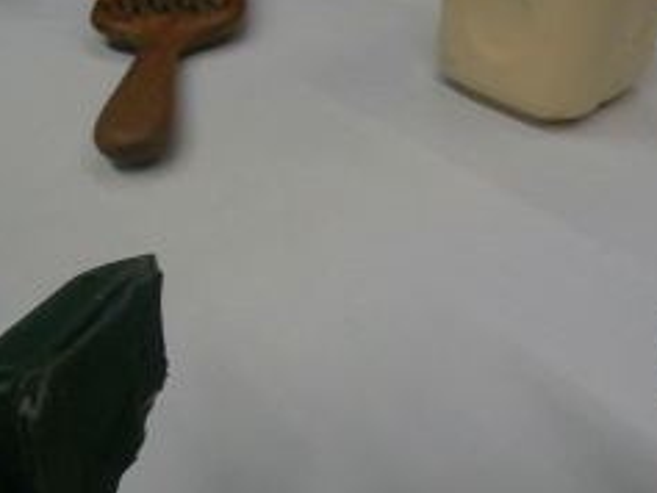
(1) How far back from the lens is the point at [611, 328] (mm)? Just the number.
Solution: 177
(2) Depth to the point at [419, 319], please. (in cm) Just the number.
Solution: 18
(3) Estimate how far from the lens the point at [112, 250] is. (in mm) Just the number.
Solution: 209
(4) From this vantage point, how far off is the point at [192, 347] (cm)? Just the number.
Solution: 18
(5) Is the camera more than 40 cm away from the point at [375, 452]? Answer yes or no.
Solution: no
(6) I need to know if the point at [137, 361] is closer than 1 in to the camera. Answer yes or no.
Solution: no
